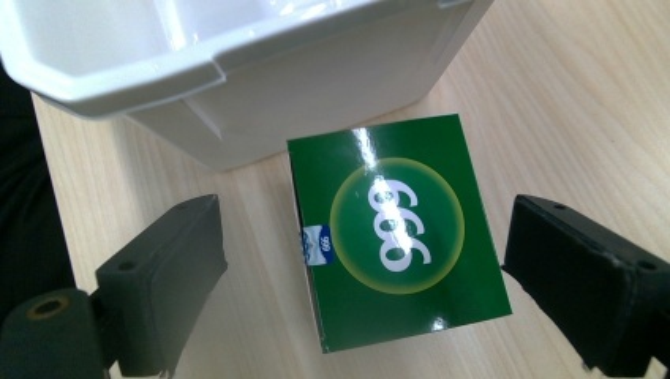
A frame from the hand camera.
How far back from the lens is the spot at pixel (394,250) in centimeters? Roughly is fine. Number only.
14
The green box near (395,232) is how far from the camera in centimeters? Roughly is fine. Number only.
14
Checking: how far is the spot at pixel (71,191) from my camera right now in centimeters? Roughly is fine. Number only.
22
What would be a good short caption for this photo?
Gripper poised around a box
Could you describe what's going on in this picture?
A green box with white numerals inside a yellow-edged circle sits on a light wood-grain surface, between the black jaws of a gripper. Behind it is part of a white plastic container, and a dark area shows along the left edge.
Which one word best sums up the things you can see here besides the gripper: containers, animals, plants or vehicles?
Containers
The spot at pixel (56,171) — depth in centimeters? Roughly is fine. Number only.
22
